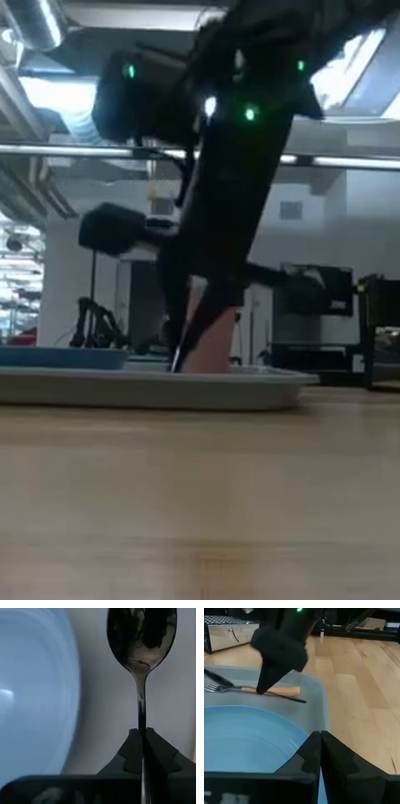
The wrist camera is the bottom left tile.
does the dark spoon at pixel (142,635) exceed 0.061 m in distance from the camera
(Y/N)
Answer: Y.
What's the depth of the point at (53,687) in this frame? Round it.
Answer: 0.17 m.
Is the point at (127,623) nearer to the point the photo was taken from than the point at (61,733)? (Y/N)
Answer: Y.
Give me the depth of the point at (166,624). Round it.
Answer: 0.09 m.
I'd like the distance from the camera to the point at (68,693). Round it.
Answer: 0.17 m.
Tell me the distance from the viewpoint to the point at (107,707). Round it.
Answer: 0.15 m.
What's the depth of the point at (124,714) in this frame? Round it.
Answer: 0.14 m.
